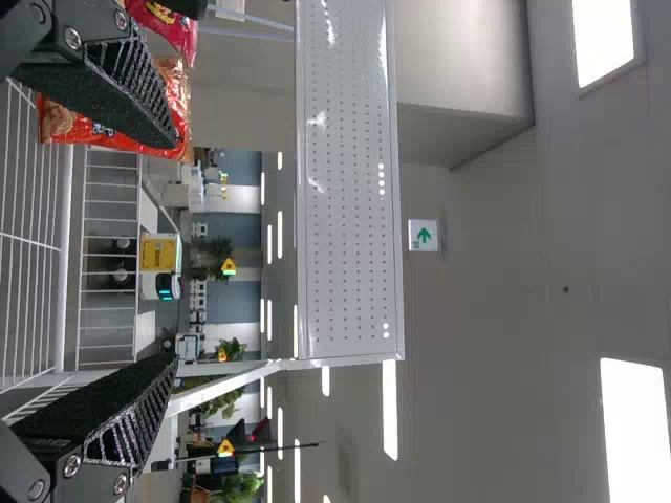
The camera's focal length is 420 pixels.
Where in the image do you see the perforated panel, and how far from the camera (in metres)?

(351, 189), 0.7 metres

